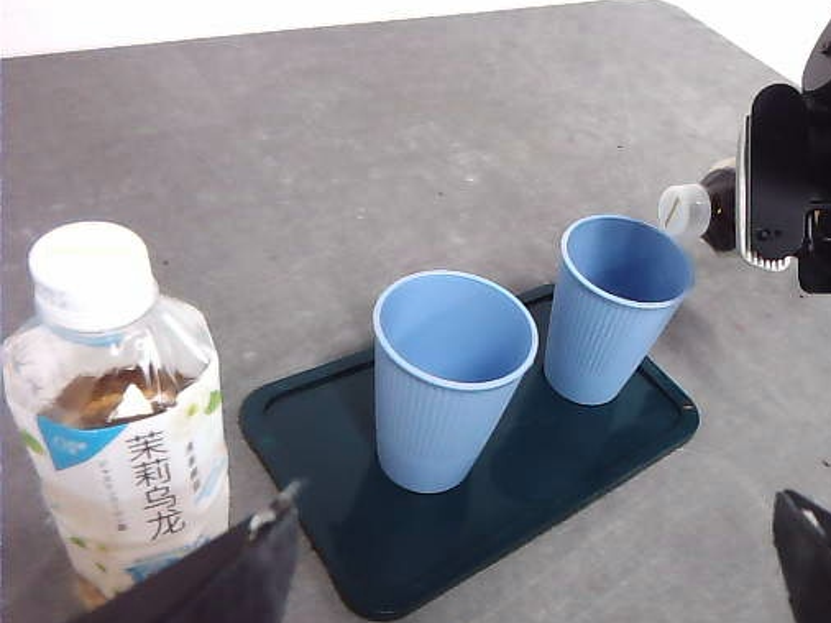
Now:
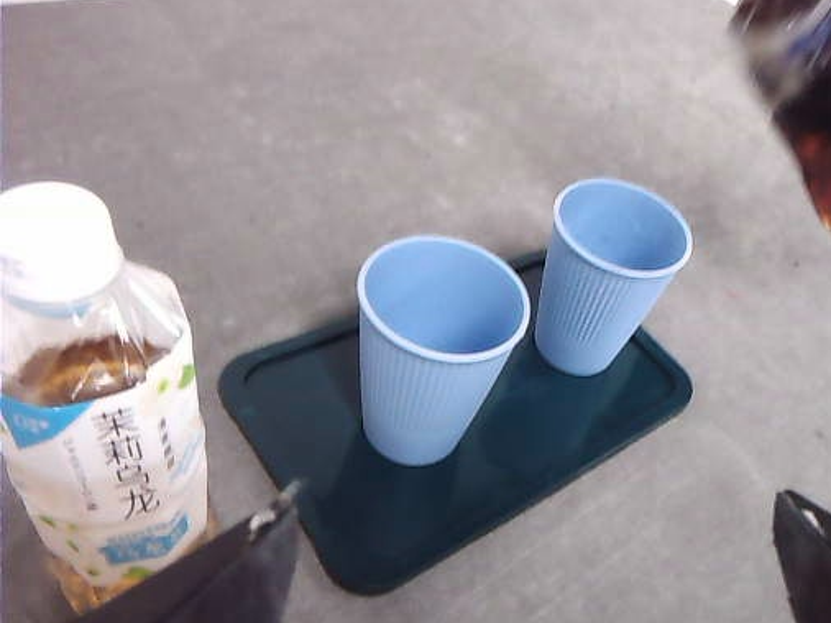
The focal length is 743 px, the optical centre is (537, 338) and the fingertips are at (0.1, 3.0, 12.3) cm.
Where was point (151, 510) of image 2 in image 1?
[177, 531]
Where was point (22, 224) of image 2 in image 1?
[66, 259]
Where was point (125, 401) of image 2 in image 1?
[157, 425]
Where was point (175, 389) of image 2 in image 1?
[203, 414]
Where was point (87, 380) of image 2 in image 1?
[123, 404]
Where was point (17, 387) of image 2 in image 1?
[57, 410]
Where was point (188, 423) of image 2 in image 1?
[213, 447]
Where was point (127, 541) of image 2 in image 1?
[152, 562]
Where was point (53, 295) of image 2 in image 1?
[92, 324]
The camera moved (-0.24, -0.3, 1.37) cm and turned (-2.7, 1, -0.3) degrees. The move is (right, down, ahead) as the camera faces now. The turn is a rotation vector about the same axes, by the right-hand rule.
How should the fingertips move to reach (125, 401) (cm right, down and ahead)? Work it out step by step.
Same point in image 1: (157, 425)
Lens distortion: small
Corrected for the turn = (157, 425) rotated by (2.7, -1, 0.3) degrees = (142, 388)
Shift in x = 142 − 125 = 17 px
Pixels from centre = 142 − 537 = -395 px
Depth = (focal length × move right − pixels from centre × move ahead) / shift = (743 × (-0.24) − (-395) × 1.37) / 17 = (-178.32 − (-541.15)) / 17 = 362.83 / 17 = 21.3 cm
Right of the camera = (x − centre x) × depth / focal length = (125 − 537) × 21.3 / 743 = -11.8 cm
Down from the camera = (y − centre y) × depth / focal length = (401 − 338) × 21.3 / 743 = 1.8 cm
From the fingertips = (right, down, depth) − fingertips = (-11.8, 1.8, 21.3) − (0.1, 3.0, 12.3) = (-11.9, -1.2, 9.0) cm
Is that point where the fingertips would close? no
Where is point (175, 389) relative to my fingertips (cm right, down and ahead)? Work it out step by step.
Same point in image 1: (203, 414)
Lens distortion: small
Corrected for the turn = (203, 414) rotated by (2.7, -1, 0.3) degrees = (188, 377)
Shift in x = 188 − 175 = 13 px
Pixels from centre = 188 − 537 = -349 px
Depth = (focal length × move right − pixels from centre × move ahead) / shift = (743 × (-0.24) − (-349) × 1.37) / 13 = (-178.32 − (-478.13)) / 13 = 299.81 / 13 = 23.1 cm
Right of the camera = (x − centre x) × depth / focal length = (175 − 537) × 23.1 / 743 = -11.3 cm
Down from the camera = (y − centre y) × depth / focal length = (389 − 338) × 23.1 / 743 = 1.6 cm
From the fingertips = (right, down, depth) − fingertips = (-11.3, 1.6, 23.1) − (0.1, 3.0, 12.3) = (-11.4, -1.4, 10.8) cm
Is that point where the fingertips would close? no
